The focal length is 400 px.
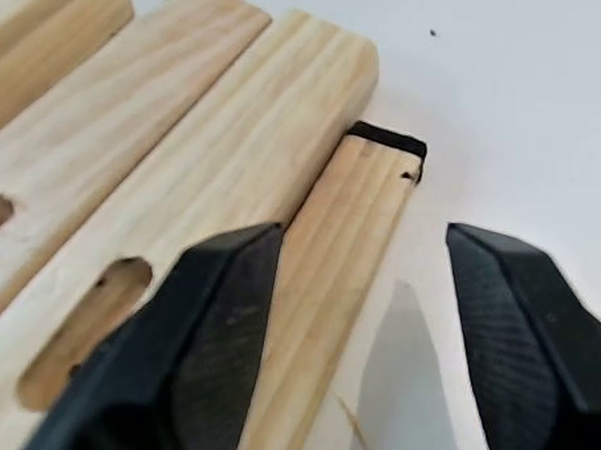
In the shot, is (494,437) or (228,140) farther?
(228,140)

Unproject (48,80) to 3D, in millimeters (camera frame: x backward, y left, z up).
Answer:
(-132, 75, 44)

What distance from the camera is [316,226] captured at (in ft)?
0.38

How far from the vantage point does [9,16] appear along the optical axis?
0.13 m

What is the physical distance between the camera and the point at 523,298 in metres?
0.06

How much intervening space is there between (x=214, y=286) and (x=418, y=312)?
0.06 meters

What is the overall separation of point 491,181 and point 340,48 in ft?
0.22

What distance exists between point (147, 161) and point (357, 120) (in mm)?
67

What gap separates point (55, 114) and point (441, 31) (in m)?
0.14

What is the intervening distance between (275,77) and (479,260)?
3.32 inches

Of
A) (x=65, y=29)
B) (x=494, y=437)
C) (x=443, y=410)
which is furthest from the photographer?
(x=65, y=29)

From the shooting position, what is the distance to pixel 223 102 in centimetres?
12.1

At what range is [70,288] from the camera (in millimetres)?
95

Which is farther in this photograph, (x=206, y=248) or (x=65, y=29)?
(x=65, y=29)

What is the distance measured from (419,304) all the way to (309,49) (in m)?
0.09

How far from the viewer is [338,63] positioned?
129 millimetres

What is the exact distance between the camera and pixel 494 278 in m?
0.07

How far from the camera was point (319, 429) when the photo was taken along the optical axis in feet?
0.31

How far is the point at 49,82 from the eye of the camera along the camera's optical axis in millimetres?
133

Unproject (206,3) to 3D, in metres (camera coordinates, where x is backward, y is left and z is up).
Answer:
(-0.143, 0.032, 0.076)

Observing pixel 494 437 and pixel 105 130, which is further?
pixel 105 130

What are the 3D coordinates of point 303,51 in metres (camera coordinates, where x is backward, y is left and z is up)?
(-0.131, -0.001, 0.056)

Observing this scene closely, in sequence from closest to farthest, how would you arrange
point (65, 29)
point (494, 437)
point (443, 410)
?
1. point (494, 437)
2. point (443, 410)
3. point (65, 29)
